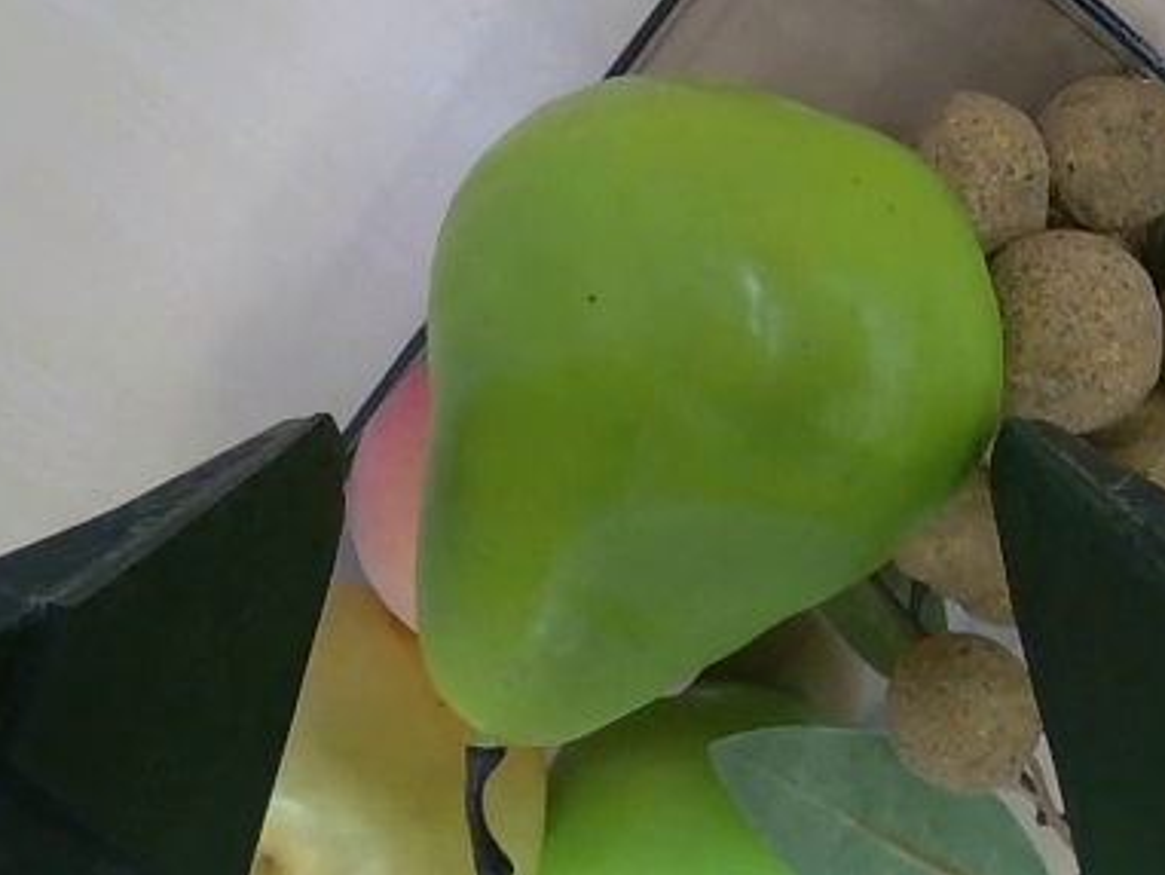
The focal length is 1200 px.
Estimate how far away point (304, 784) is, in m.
0.18
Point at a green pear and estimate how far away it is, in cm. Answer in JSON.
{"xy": [704, 383], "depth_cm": 13.2}
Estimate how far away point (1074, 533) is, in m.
0.12
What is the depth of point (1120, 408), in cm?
16.6
